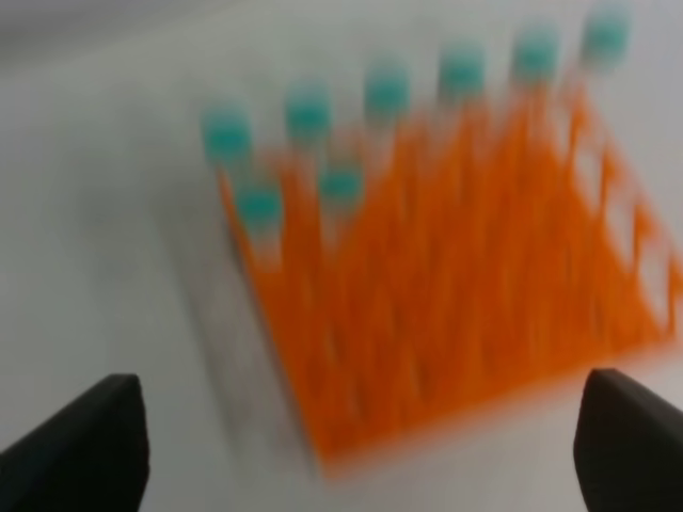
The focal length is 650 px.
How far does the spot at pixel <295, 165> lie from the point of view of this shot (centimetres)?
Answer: 41.2
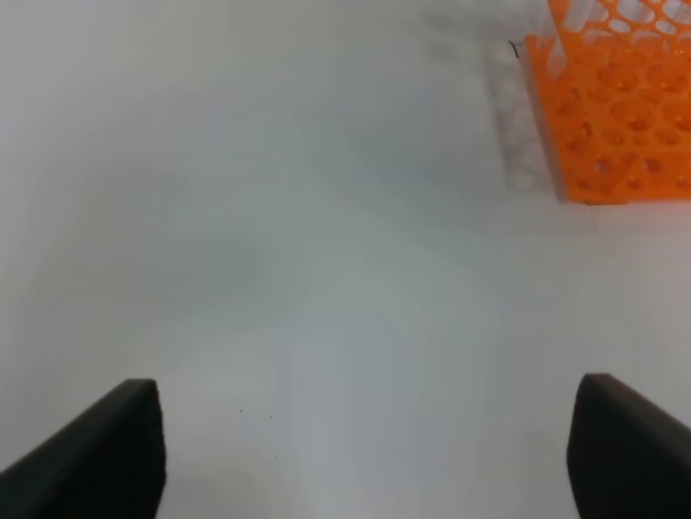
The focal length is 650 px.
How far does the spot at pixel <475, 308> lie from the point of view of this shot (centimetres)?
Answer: 39.2
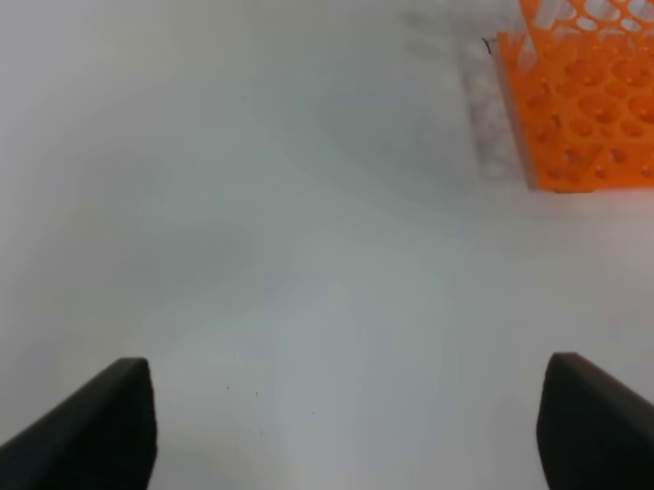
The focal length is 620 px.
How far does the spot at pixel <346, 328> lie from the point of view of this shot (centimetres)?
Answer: 37.2
